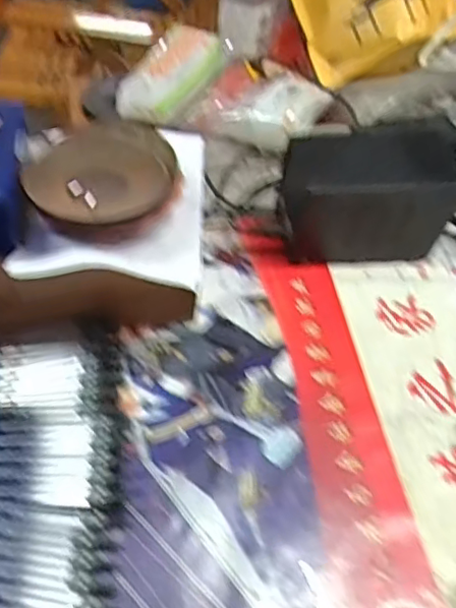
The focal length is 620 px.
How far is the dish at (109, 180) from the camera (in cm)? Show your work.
Endpoints: (19, 176), (179, 176)
Actual size ~ 13.7 cm
Apparent size = 179 - 19 = 160 px
Depth = focal length * actual size / apparent size = 620 * 13.7 / 160 = 53.1 cm
